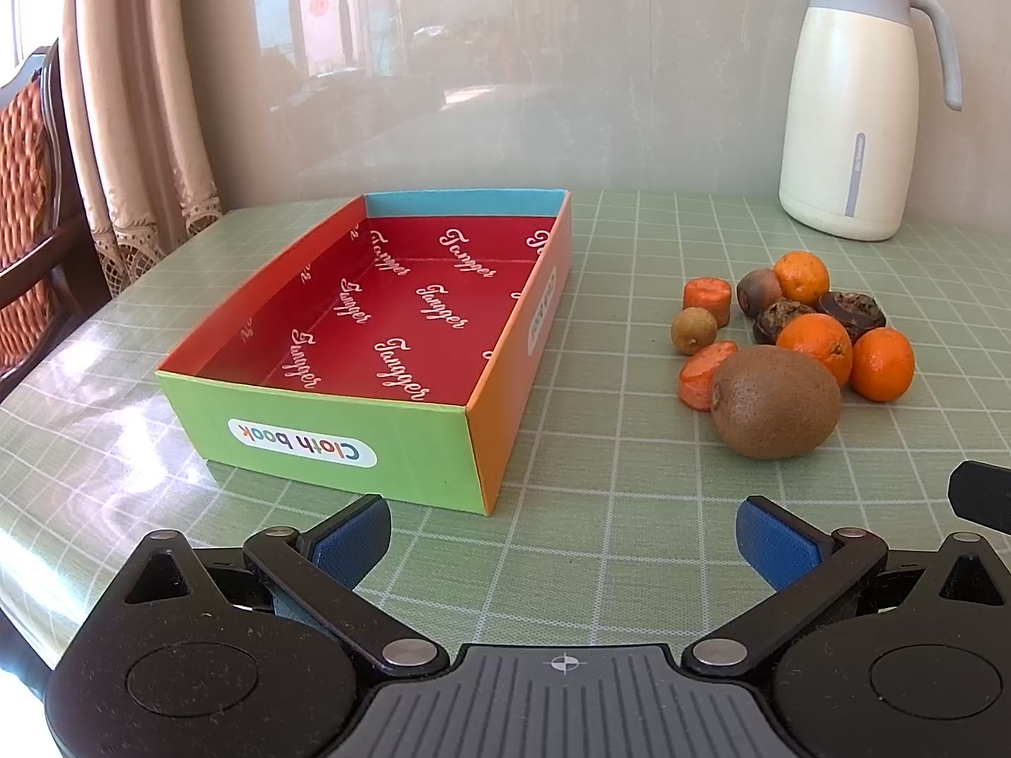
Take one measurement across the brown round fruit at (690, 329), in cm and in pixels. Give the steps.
Real span ≈ 2.7 cm
Endpoints: (672, 341), (714, 316)
Span in pixels = √((714 − 672)² + (341 − 316)²) = 49 px
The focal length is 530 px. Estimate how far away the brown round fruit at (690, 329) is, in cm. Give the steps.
Distance = focal length × real span / span in pixels = 530 × 2.7 / 49 = 29.2 cm
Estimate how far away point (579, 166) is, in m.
0.566
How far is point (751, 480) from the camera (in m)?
0.221
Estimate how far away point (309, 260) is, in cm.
32.5
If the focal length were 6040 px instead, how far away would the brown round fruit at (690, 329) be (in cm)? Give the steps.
Distance = focal length × real span / span in pixels = 6040 × 2.7 / 49 = 332.8 cm
